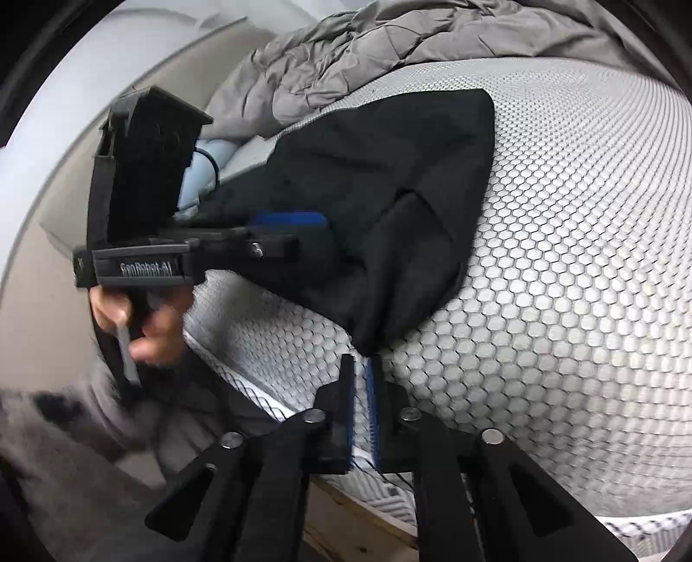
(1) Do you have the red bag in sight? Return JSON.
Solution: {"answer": false}
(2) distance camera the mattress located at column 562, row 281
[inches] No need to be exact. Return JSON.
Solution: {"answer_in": 4}
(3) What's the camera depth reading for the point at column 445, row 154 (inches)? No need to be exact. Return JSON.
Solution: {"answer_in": 7}
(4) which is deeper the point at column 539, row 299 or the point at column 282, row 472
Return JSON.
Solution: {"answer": "point at column 539, row 299"}
